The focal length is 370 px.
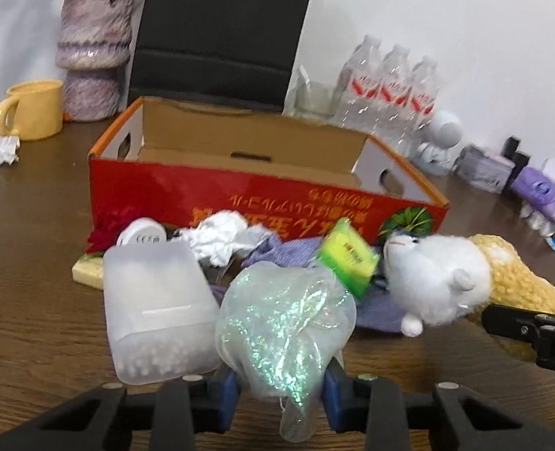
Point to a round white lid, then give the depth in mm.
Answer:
[142, 236], 249 mm

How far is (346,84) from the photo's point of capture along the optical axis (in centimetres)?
63.6

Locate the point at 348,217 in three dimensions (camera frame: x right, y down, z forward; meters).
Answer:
(0.061, -0.007, 0.316)

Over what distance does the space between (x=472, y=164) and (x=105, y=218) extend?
74.1cm

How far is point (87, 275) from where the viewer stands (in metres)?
0.23

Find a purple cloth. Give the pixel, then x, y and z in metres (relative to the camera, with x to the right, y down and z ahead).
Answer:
[283,249], at (0.004, 0.016, 0.252)

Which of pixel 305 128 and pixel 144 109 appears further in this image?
pixel 305 128

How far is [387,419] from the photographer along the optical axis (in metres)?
0.07

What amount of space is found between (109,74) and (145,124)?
0.17 metres

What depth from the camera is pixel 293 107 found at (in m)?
0.67

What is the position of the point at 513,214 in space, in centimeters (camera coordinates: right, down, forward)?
(47.5, -3.7, 64.2)

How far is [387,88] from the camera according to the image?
2.080 ft

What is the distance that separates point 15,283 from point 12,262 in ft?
0.09

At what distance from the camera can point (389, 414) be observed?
0.251ft

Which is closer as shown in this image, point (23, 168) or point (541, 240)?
point (23, 168)

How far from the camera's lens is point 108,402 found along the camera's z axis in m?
0.08

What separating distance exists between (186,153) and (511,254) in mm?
405

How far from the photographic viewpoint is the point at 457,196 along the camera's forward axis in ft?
2.02

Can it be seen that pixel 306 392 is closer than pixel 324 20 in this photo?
Yes
